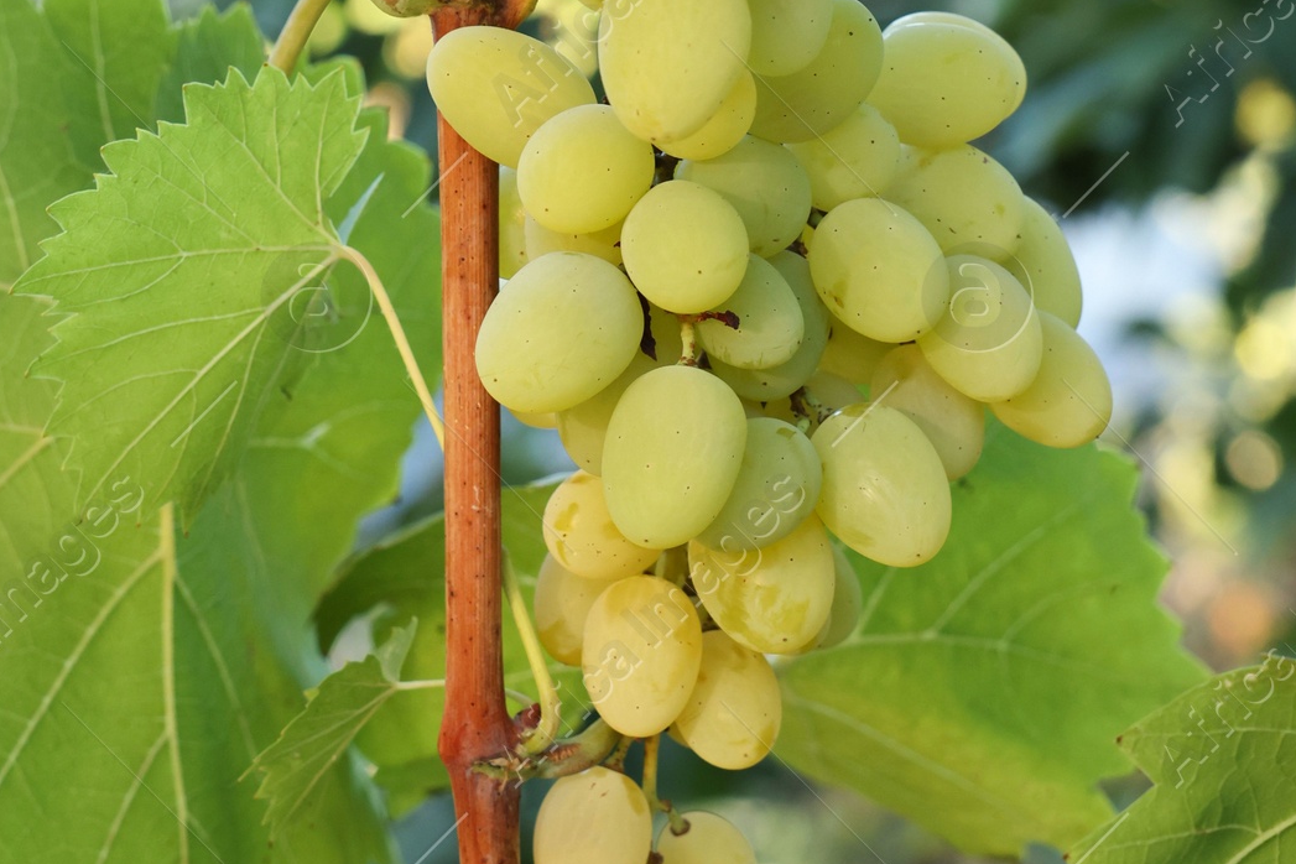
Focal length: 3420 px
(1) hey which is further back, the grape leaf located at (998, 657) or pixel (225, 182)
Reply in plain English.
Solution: From the camera's viewpoint, the farther of the grape leaf located at (998, 657) and pixel (225, 182) is the grape leaf located at (998, 657).
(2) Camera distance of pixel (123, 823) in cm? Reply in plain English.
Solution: The distance between the lens and pixel (123, 823) is 49.1 cm.
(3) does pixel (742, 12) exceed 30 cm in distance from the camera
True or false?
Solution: True.
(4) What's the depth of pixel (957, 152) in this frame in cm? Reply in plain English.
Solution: The z-distance from the camera to pixel (957, 152) is 41.9 cm.
